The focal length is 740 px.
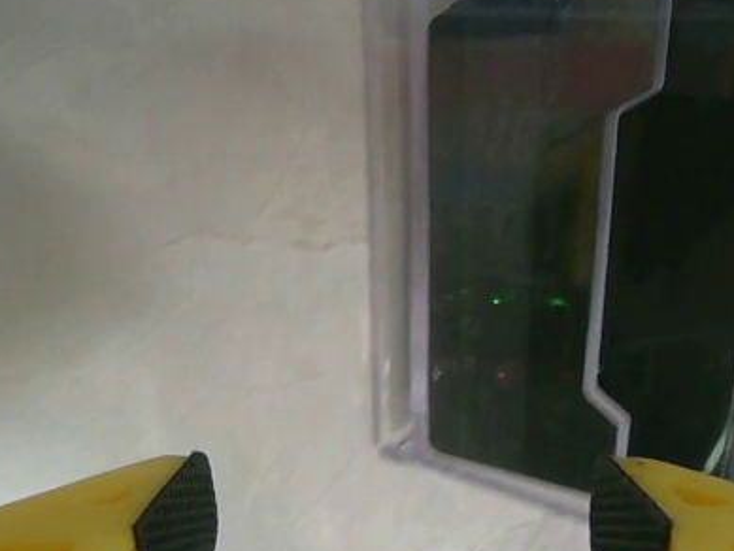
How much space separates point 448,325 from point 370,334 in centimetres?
1.6

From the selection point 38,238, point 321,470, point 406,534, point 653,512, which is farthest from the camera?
point 406,534

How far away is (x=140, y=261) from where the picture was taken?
115 millimetres

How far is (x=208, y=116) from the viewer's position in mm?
114

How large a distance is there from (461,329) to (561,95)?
47mm

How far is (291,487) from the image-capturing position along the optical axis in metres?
0.147

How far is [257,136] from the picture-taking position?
0.120m

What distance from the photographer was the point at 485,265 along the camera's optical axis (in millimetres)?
132

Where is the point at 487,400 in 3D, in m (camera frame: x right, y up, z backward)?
(0.023, -0.023, -0.141)

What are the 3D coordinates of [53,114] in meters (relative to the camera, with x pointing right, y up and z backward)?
(-0.043, 0.022, -0.101)

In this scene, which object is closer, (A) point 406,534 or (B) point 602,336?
(B) point 602,336

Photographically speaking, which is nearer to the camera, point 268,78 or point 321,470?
point 268,78

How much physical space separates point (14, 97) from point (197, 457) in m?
0.052

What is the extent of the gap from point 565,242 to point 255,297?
0.175ft

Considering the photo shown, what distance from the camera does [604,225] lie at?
11.8 centimetres

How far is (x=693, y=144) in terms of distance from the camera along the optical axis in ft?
0.356

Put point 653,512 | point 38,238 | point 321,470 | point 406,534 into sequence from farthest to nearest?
point 406,534 > point 321,470 > point 38,238 > point 653,512

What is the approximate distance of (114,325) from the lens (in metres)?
0.116

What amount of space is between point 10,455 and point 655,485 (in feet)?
0.293

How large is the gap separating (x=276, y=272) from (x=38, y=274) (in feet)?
0.127

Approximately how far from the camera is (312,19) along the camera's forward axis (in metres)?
0.119

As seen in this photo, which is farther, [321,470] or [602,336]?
[321,470]

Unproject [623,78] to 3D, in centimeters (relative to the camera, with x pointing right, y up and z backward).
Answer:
(4.0, 3.0, -11.1)
